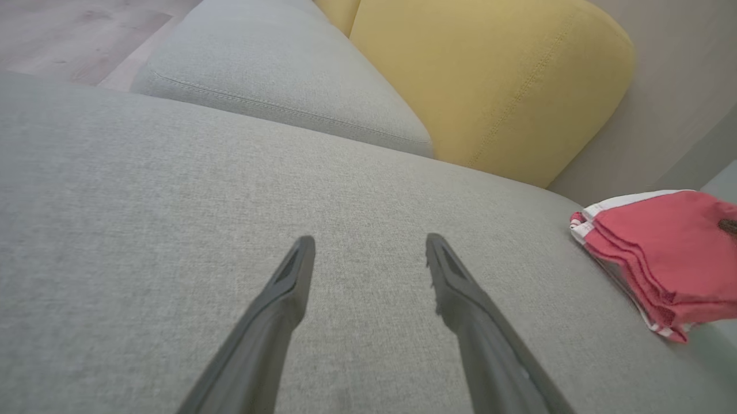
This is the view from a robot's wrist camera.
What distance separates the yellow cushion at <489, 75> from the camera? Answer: 55.9 cm
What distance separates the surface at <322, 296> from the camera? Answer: 15.9 cm
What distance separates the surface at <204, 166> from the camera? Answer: 20.5 cm
